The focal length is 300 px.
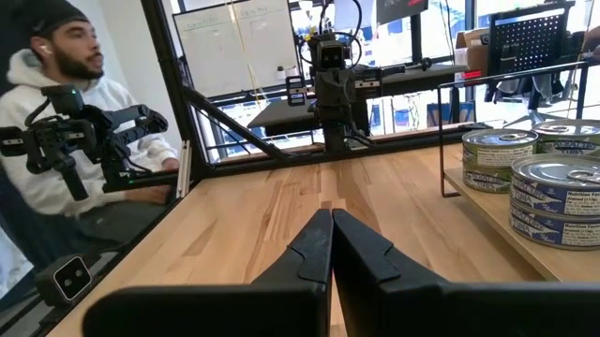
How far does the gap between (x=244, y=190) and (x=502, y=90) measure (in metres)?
3.336

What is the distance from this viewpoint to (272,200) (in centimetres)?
60.0

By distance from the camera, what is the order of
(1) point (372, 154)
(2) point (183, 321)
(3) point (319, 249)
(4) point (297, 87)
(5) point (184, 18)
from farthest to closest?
1. (5) point (184, 18)
2. (1) point (372, 154)
3. (4) point (297, 87)
4. (3) point (319, 249)
5. (2) point (183, 321)

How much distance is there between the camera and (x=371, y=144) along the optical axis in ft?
2.501

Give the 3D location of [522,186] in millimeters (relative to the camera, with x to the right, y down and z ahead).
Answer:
(207, 17, 291)

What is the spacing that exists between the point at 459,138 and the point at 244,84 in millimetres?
2482

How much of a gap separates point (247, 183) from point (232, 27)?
2481mm

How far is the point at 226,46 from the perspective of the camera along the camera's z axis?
2.807 m

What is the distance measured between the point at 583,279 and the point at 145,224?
63.8 cm

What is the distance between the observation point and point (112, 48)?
2.913 meters

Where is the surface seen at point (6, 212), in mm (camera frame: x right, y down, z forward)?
(-1921, 274, 1940)

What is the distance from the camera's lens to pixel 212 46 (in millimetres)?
2823

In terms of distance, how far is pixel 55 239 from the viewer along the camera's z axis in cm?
204.3

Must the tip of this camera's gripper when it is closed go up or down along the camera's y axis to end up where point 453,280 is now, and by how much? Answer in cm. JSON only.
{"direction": "down", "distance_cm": 10.1}

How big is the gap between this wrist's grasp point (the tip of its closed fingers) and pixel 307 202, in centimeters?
45.9

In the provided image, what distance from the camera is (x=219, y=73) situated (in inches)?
113.90

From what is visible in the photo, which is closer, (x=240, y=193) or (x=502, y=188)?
(x=502, y=188)

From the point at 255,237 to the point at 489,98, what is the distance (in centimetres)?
344.7

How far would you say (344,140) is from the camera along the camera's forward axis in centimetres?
76.3

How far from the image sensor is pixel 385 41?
2.775 meters

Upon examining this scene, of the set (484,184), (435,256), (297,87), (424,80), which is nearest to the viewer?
(435,256)

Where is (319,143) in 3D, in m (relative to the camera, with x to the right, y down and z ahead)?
(0.035, -0.071, 0.847)

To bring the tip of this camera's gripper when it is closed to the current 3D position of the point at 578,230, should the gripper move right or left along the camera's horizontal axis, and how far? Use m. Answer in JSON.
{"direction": "right", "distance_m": 0.228}

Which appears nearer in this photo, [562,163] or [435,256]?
[562,163]

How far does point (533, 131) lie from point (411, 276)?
0.448m

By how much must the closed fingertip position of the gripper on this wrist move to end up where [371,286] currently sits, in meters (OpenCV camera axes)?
(0.003, 0.006, -0.047)

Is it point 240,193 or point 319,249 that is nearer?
point 319,249
